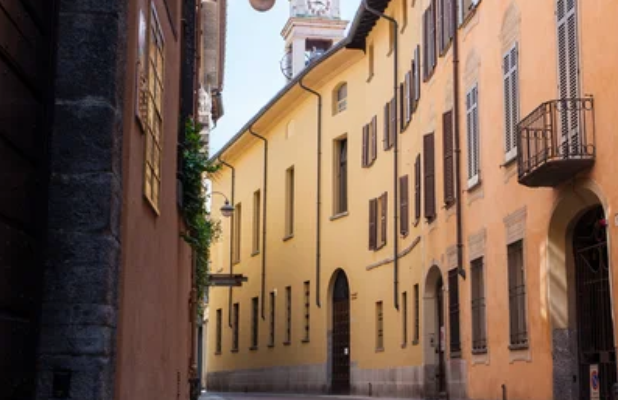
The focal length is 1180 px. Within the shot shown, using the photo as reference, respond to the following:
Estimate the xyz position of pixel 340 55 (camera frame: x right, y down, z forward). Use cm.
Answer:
(94, -435, 3542)

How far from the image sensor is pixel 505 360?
19.9 m

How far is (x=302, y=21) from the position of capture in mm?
56188

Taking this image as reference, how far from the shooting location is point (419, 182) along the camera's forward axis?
27389 mm

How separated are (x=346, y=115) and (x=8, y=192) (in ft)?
107

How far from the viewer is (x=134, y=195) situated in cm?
468

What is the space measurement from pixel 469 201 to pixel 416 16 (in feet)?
25.2

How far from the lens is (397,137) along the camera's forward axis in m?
30.2

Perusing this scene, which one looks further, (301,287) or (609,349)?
(301,287)

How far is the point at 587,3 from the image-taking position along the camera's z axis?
16.4 metres

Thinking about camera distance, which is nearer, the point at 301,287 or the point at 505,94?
the point at 505,94

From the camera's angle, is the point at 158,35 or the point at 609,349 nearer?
the point at 158,35

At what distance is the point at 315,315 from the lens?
37275mm

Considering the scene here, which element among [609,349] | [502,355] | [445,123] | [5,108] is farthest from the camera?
[445,123]

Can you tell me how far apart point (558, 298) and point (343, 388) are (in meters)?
17.5

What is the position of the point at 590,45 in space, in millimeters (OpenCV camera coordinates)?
(3885, -2125, 16142)

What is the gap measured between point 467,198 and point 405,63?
8.13 meters

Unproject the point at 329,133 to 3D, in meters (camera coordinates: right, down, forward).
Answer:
(0.64, -2.13, 37.48)

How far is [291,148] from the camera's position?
1624 inches

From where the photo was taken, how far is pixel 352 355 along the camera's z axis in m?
33.4

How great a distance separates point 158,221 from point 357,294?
91.8 ft

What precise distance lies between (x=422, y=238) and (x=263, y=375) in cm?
1702

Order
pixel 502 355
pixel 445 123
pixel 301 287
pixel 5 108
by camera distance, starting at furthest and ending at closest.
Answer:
pixel 301 287
pixel 445 123
pixel 502 355
pixel 5 108
